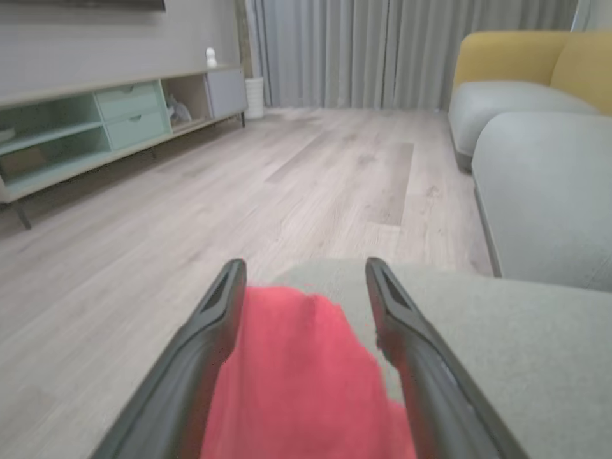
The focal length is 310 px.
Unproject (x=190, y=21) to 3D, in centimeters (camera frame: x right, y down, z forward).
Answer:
(-91.4, -164.3, 248.2)

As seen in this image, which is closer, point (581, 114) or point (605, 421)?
point (605, 421)

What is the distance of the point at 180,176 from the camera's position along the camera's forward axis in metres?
1.78

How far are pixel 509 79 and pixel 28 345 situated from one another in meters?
2.96

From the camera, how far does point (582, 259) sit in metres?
0.47

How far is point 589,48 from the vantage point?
65.58 inches

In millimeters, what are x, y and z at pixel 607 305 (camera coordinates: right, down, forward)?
(308, 77, 305)

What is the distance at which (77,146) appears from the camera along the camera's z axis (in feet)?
5.53

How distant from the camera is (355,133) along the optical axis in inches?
96.32

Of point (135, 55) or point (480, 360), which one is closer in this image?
point (480, 360)

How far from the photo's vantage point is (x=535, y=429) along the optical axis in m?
0.20

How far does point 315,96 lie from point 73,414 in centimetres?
350.3

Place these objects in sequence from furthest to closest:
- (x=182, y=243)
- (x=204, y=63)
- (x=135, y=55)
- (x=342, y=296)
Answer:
(x=204, y=63) → (x=135, y=55) → (x=182, y=243) → (x=342, y=296)

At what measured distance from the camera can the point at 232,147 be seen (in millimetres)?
2258

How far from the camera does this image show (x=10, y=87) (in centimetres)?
144.6

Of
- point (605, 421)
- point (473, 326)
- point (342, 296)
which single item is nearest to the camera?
point (605, 421)

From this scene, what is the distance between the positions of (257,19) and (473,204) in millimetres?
3168

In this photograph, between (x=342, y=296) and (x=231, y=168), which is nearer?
(x=342, y=296)

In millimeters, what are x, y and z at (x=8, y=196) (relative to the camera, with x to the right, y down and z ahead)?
(-1189, -135, 1201)

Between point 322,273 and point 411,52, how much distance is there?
3.36 meters

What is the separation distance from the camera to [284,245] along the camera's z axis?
3.706ft

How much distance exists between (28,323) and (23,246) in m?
0.53

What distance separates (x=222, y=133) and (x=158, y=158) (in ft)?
2.29
